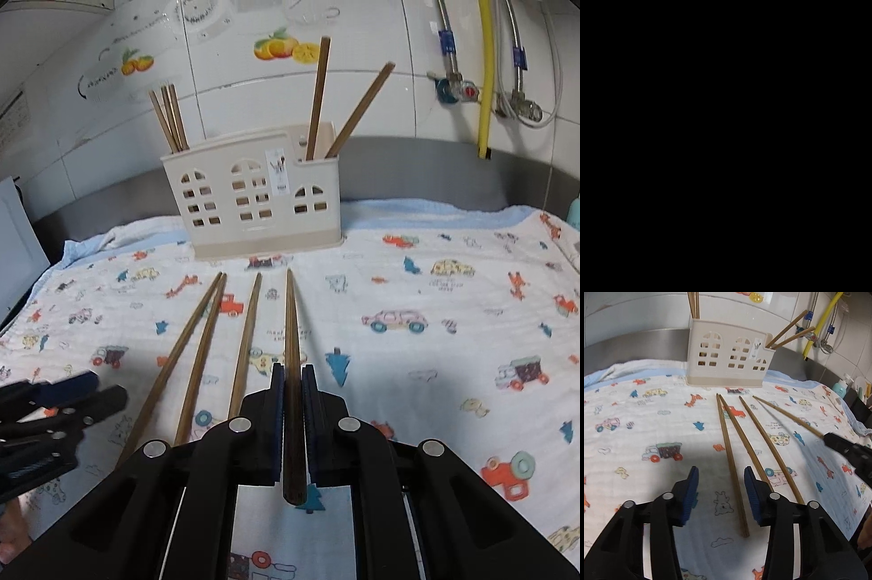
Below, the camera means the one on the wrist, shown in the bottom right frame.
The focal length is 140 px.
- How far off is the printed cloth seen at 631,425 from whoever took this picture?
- Estimated at 16.7 cm.
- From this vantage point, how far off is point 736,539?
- 10.8 cm.
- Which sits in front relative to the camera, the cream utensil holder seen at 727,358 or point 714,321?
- Pretty sure it's point 714,321.
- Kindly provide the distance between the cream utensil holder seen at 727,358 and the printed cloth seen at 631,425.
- approx 21.2 cm
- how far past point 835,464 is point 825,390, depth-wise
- Around 23.8 cm deeper.
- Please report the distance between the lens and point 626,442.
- Roughly 14.7 cm from the viewpoint.
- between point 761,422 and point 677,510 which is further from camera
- Point 761,422 is the more distant one.
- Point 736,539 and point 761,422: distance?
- Best guess: 18.3 cm.
